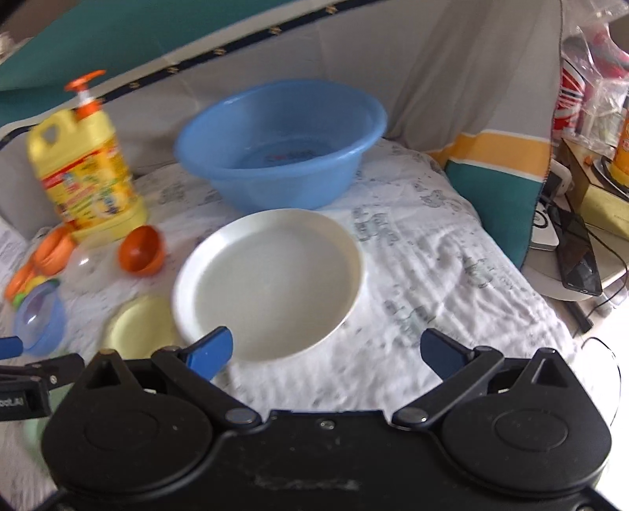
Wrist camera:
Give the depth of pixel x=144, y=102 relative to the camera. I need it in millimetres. 396 mm
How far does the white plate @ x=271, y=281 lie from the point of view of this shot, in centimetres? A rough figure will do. 29 cm
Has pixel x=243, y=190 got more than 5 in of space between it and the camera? yes
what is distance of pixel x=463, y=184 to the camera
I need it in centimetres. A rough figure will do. 41 cm
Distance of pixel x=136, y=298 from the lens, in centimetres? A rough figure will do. 28 cm
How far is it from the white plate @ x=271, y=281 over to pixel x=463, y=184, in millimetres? 325 mm
